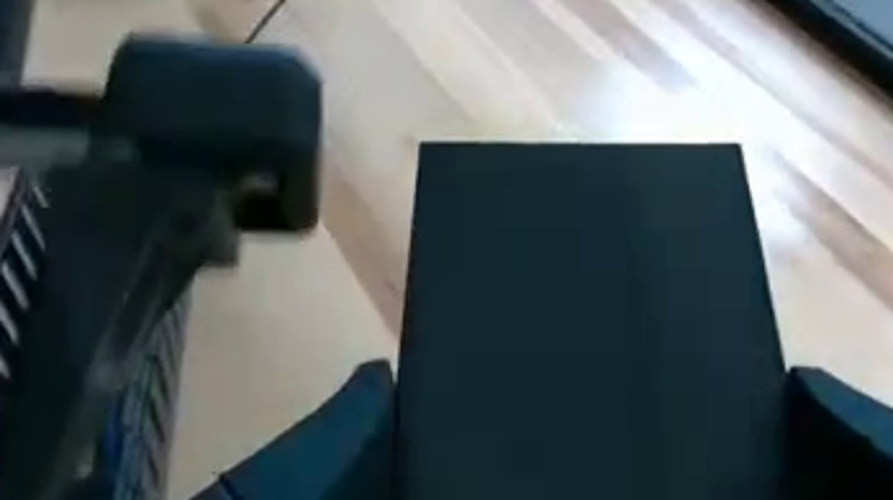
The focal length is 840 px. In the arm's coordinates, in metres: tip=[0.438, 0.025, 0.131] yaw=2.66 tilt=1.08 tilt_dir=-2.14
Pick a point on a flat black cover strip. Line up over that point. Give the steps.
Flat black cover strip: at (591, 408)
Spot straight below the gripper: (626, 416)
Error right in the image: about -0.007 m
Error up in the image: about -0.006 m
Image right, in the arm's axes = (cos(yaw), sin(yaw)) = (cos(2.66), sin(2.66)) = (-0.886, 0.463)
Image up, in the arm's axes = (-sin(yaw), cos(yaw)) = (-0.463, -0.886)
Move = error right * image right + error up * image up = -0.007 * (-0.886, 0.463) + (-0.006) * (-0.463, -0.886) = (0.009, 0.002) m
Target = tip + move = (0.438, 0.025) + (0.009, 0.002) = (0.447, 0.027) m
Length of the move = sqrt(0.009^2 + 0.002^2) = 0.009 m
Lined up already (within 0.02 m)? 0.009 < 0.02, so yes
